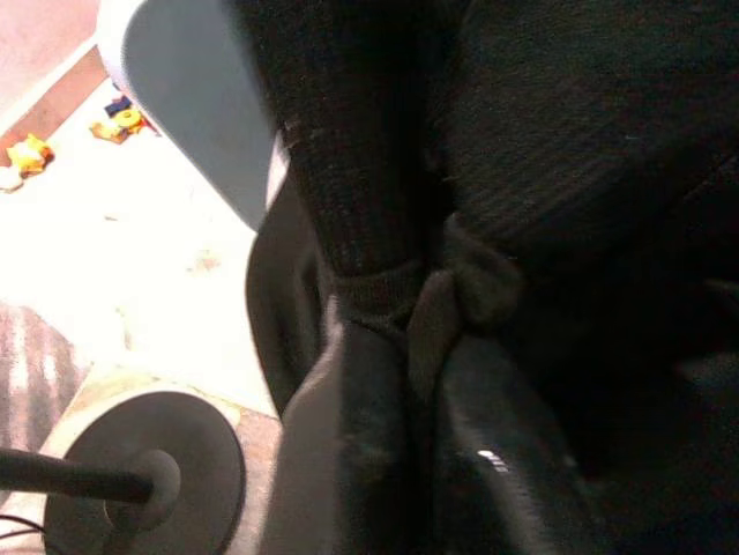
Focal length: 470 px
distance from camera to the point at (364,145)?
A) 3.6 centimetres
B) 1.9 centimetres
C) 6.9 centimetres
D) 13.1 centimetres
-> C
quick check: the point at (412,382) or the point at (23,108) closer to cam?
A) the point at (412,382)
B) the point at (23,108)
-> A
Please tell me the depth of the point at (365,331) as seen from the camera.
A) 7.3 centimetres
B) 3.9 centimetres
C) 2.1 centimetres
D) 1.1 centimetres
-> A
If I'm looking through this camera, how far away is the point at (467,380)?
A) 6.3 centimetres
B) 10.9 centimetres
C) 3.6 centimetres
-> A
What's the camera depth reading for the point at (365,238)?
A) 10.5 centimetres
B) 15.0 centimetres
C) 7.3 centimetres
-> C
camera to the point at (407,325) distance pls
A) 30.5 centimetres
B) 7.2 centimetres
C) 3.5 centimetres
D) 14.8 centimetres
-> B
